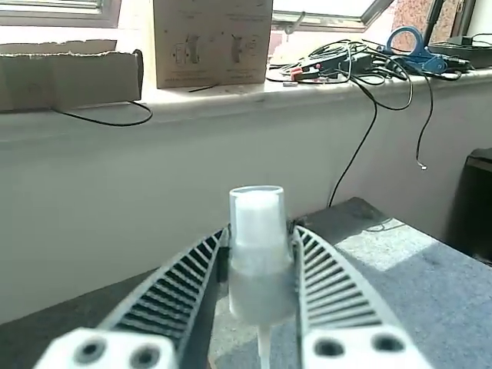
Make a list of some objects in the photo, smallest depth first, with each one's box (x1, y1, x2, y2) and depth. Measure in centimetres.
1. brown cardboard box: [0, 52, 141, 111]; 33.8 cm
2. brown cardboard box: [147, 0, 273, 88]; 48.9 cm
3. blue clamp: [386, 26, 447, 74]; 78.3 cm
4. black bin: [443, 148, 492, 261]; 118.2 cm

